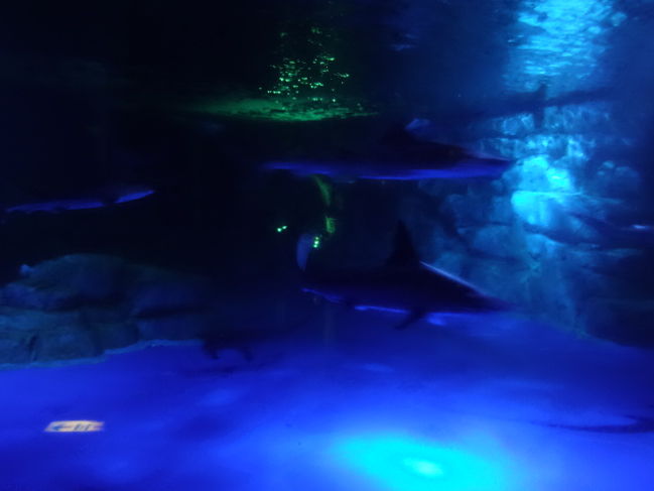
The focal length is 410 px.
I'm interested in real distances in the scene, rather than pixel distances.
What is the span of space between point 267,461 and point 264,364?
10.8 feet

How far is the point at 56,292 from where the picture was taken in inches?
345

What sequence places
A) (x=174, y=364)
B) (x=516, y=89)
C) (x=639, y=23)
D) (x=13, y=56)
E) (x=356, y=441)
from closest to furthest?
(x=356, y=441), (x=174, y=364), (x=13, y=56), (x=639, y=23), (x=516, y=89)

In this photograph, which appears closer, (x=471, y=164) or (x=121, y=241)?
(x=471, y=164)

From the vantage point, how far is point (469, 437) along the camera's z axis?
536 centimetres

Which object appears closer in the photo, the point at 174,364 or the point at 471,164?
the point at 471,164

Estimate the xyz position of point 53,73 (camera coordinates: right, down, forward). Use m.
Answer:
(-7.15, -4.51, 10.72)

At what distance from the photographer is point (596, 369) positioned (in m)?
8.31

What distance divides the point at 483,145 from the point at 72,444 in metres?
17.0

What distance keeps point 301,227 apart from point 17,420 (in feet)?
21.7

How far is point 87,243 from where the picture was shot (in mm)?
10406

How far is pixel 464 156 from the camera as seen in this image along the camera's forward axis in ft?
13.2

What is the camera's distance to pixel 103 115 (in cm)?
1316

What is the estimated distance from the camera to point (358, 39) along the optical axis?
32.3 ft

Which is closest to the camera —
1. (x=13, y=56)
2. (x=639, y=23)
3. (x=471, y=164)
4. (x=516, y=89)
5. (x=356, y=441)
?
(x=471, y=164)

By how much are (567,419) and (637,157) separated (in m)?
13.8

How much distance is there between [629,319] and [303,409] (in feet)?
31.4

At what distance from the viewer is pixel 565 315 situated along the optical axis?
12.9m

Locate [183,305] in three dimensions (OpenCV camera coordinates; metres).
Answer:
(-3.45, 1.46, 9.87)

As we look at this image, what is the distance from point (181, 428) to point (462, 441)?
3.64 metres

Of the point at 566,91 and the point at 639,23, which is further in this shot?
the point at 566,91

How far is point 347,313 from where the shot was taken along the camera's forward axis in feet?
38.4

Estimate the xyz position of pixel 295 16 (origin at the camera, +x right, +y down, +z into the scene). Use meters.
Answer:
(-0.63, -4.62, 8.26)
